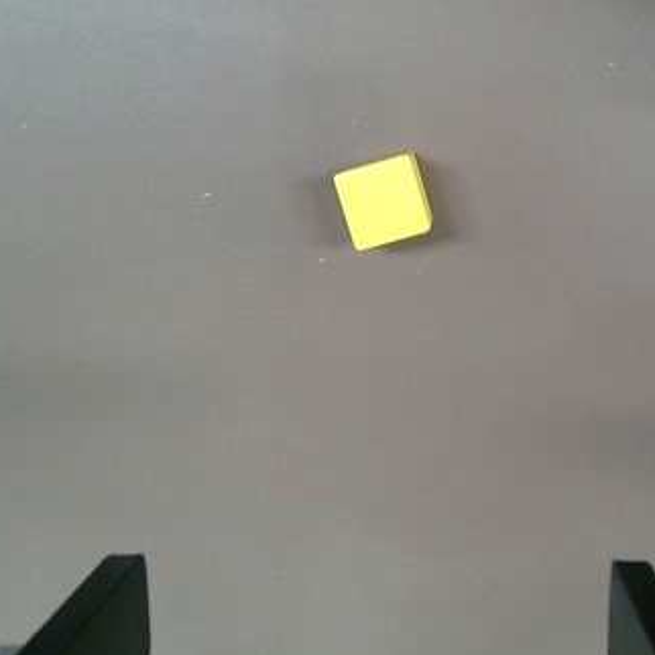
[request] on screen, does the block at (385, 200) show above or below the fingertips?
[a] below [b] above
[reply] b
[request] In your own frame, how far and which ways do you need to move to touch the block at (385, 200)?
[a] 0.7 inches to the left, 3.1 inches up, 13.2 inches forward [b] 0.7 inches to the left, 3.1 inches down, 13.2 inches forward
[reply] a
